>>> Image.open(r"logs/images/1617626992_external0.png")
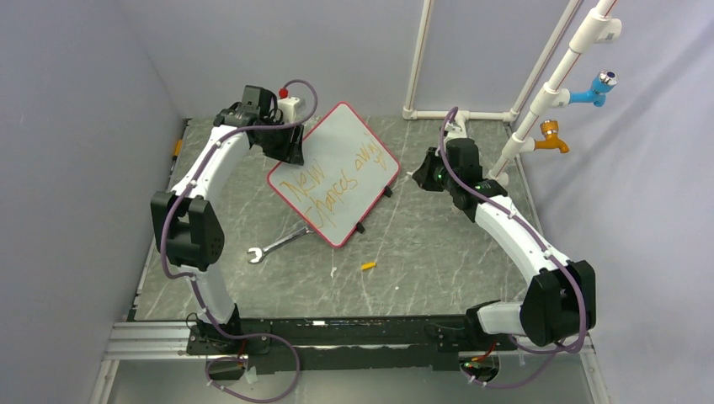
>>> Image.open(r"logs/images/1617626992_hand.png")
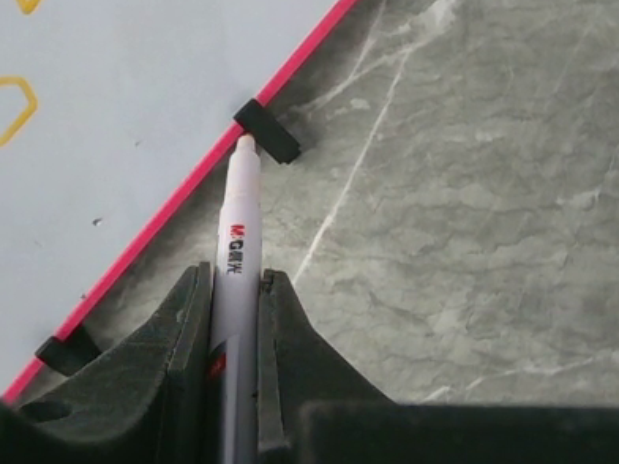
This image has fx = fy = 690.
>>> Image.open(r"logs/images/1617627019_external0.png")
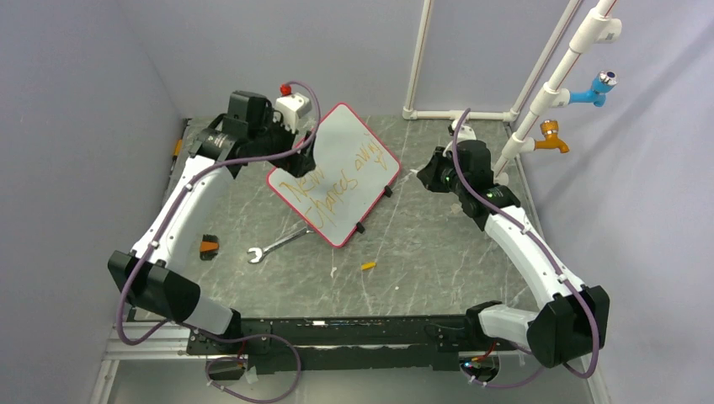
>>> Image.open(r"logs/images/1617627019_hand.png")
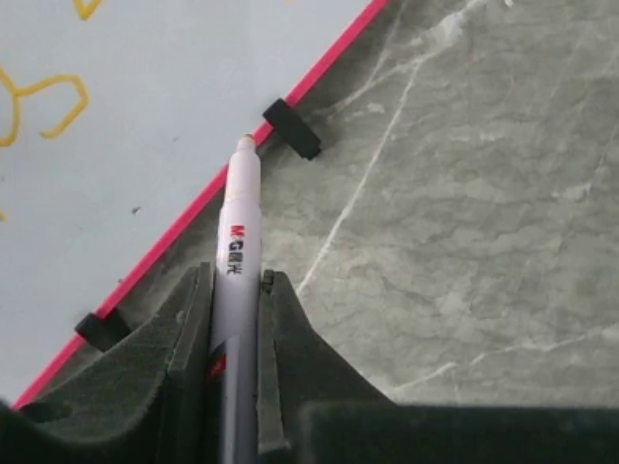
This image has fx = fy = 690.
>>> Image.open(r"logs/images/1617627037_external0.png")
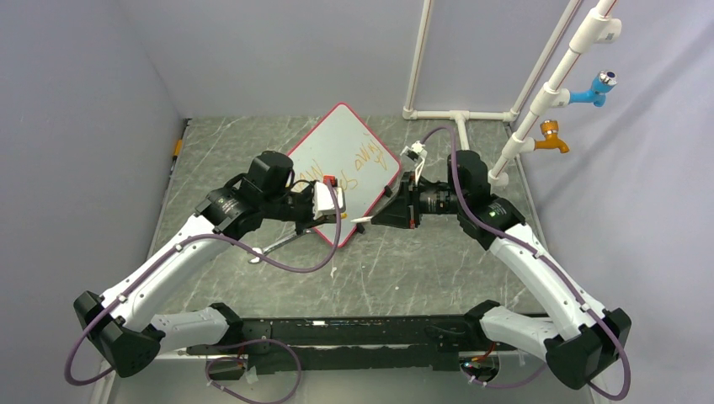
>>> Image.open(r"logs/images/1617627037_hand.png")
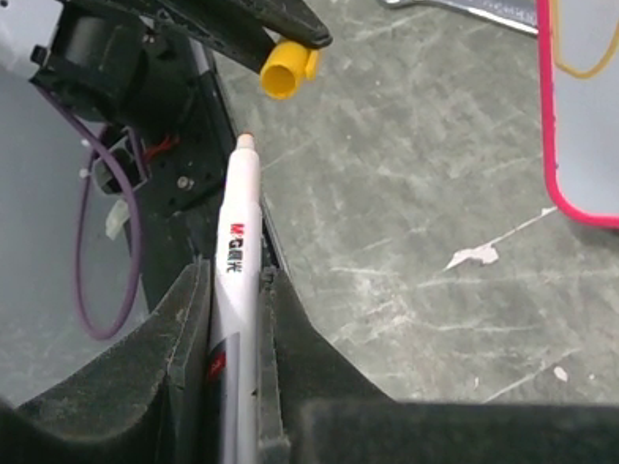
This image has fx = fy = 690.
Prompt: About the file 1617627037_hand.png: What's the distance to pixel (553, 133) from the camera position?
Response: 36.6 cm

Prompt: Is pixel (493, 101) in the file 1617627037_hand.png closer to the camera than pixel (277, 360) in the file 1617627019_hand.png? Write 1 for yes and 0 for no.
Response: 0

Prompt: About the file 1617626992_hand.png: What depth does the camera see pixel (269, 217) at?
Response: 33.4 cm

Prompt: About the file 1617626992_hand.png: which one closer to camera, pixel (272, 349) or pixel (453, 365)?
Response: Pixel (272, 349)

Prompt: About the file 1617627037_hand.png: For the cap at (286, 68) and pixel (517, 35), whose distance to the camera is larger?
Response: Pixel (517, 35)

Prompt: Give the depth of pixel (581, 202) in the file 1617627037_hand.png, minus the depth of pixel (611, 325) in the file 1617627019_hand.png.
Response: 5.0 cm

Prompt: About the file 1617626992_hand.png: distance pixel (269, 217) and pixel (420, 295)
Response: 8.1 cm

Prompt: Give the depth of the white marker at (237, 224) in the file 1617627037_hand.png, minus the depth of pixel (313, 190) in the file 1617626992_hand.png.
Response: -18.2 cm

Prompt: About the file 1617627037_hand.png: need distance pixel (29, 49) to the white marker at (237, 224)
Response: 37.8 cm

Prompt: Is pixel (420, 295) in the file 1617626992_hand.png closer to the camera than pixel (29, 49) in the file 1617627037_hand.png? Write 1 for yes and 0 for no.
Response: 1

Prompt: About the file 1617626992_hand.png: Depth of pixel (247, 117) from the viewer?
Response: 29.8 cm

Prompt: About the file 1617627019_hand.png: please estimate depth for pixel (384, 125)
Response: 35.8 cm

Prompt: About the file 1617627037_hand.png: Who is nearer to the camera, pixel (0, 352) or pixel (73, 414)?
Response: Pixel (73, 414)

